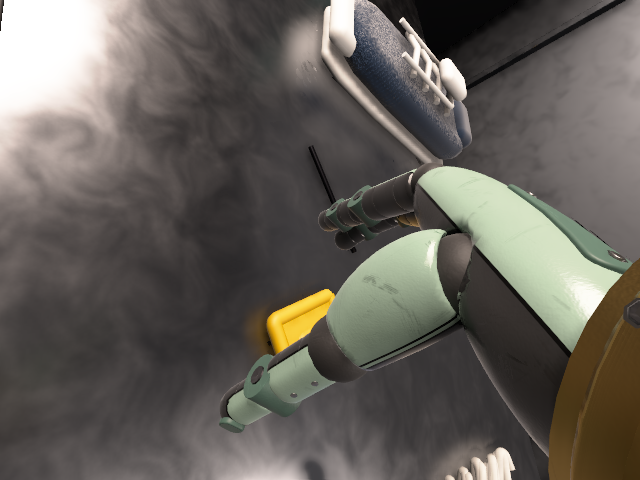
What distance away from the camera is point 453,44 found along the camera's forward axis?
4.413 ft

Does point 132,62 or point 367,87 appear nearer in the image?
point 132,62

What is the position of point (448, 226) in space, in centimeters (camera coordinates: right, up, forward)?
(3.1, 0.3, 8.4)

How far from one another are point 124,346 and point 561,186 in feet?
3.937

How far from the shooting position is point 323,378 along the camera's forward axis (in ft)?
0.314

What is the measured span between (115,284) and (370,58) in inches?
19.87

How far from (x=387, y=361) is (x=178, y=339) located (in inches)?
9.91

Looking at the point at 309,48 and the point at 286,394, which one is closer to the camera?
the point at 286,394

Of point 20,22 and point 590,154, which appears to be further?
point 590,154

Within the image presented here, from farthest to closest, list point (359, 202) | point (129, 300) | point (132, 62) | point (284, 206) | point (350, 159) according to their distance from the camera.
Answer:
point (350, 159), point (284, 206), point (132, 62), point (129, 300), point (359, 202)

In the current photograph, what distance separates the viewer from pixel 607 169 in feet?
3.219

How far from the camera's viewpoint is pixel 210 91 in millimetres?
393

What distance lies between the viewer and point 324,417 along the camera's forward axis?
0.379 m

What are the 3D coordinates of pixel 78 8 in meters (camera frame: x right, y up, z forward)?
(-0.214, 0.205, 0.311)

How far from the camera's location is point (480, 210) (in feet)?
0.258

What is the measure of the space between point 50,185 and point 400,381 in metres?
0.456

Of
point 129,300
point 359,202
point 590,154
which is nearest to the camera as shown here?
point 359,202

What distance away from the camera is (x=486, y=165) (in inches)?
47.76

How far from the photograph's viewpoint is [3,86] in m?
0.254

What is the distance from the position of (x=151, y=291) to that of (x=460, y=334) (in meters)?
0.571

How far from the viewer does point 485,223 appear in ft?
0.244

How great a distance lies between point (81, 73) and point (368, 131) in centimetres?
44.7

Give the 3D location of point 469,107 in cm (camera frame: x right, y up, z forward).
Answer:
(54.3, 48.1, 127.6)
